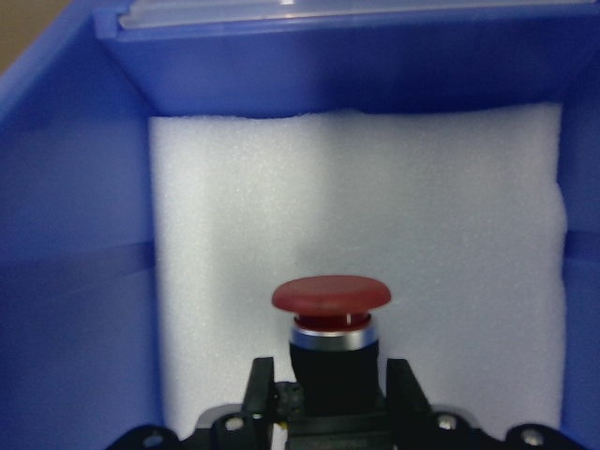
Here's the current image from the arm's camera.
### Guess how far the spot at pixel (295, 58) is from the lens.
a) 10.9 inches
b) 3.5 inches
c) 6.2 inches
c

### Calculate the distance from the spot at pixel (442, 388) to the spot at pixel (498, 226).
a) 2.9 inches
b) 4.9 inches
a

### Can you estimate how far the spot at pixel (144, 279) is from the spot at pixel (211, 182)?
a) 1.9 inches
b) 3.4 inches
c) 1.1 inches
a

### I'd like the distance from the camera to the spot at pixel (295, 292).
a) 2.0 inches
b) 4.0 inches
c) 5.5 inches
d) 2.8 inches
c

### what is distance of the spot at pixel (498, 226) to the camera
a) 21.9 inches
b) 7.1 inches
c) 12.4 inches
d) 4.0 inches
b

